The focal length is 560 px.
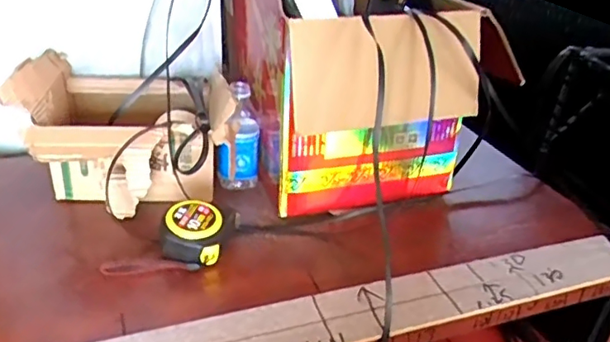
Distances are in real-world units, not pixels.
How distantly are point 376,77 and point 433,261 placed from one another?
0.261m

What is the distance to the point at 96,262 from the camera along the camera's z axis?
2.248ft

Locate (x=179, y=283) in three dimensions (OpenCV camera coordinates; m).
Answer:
(-0.154, 0.139, 0.687)

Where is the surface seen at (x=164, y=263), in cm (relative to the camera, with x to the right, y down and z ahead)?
(-17.5, 11.4, 69.0)

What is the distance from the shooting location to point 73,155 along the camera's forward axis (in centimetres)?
70.3

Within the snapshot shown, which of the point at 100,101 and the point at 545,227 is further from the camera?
the point at 100,101

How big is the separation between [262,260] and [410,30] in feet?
1.203

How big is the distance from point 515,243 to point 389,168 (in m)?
0.204

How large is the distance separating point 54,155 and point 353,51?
400 millimetres

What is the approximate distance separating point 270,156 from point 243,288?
8.81 inches

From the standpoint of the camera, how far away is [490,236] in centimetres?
80.1

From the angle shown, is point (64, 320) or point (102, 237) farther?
point (102, 237)

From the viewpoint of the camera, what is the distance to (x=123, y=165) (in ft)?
2.413

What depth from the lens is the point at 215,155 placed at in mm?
803

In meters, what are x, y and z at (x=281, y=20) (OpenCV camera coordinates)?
(-0.029, -0.188, 0.698)

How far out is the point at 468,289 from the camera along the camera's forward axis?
0.693 metres

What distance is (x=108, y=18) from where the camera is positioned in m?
0.907

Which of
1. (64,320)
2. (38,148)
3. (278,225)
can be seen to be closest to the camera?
(64,320)

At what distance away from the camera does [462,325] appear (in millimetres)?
670

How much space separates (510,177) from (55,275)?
68.0 cm

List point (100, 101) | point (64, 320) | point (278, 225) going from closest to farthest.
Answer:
point (64, 320)
point (278, 225)
point (100, 101)

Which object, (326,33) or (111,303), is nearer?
(111,303)

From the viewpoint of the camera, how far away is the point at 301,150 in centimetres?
76.6
